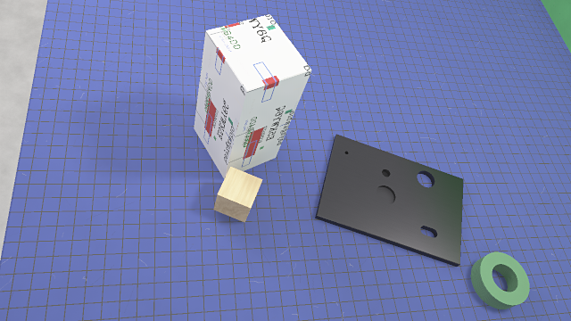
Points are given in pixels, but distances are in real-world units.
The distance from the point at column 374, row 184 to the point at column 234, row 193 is 180mm.
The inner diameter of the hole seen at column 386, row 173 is 11mm.
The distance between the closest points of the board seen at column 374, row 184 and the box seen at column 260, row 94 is 63mm.
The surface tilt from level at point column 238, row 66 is 0 deg.
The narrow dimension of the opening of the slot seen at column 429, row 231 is 12mm.
